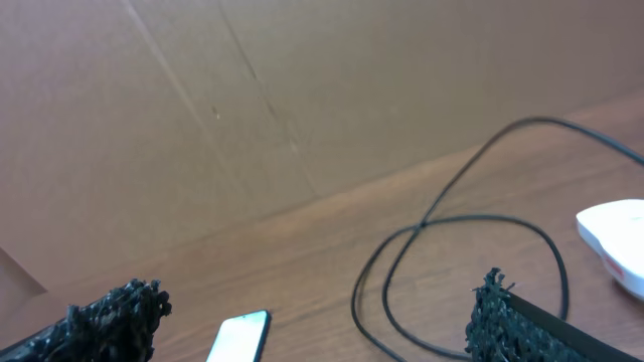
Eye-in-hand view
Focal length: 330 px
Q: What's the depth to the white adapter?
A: 296 millimeters.
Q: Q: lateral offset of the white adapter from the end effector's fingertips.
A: Right 267 millimeters.
